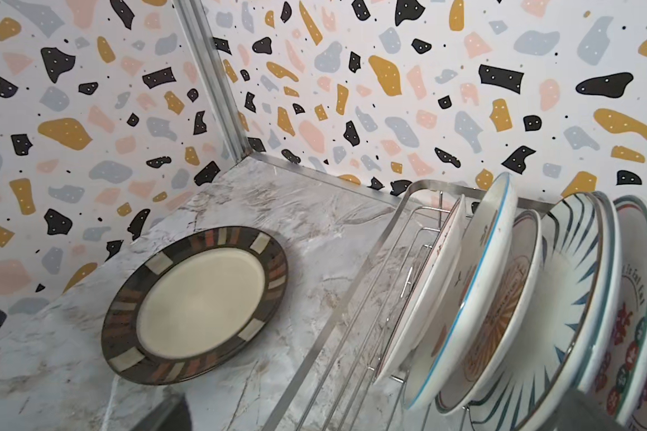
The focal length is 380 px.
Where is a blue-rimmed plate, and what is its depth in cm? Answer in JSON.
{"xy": [430, 379], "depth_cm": 25.1}
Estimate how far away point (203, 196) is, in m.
0.67
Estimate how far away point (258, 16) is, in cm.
59.4
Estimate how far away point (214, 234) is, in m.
0.55
